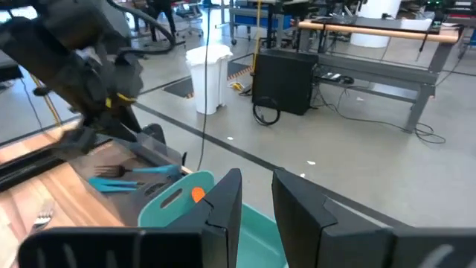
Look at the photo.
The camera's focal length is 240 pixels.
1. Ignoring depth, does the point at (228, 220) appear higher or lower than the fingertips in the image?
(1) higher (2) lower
2
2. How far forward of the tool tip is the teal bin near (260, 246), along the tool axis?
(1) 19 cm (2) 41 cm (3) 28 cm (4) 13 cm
1
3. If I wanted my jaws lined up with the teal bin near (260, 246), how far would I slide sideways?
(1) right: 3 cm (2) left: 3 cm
1
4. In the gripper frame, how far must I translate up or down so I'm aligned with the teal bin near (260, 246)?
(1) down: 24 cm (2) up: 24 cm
1
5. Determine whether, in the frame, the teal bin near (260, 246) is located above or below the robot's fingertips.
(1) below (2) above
1
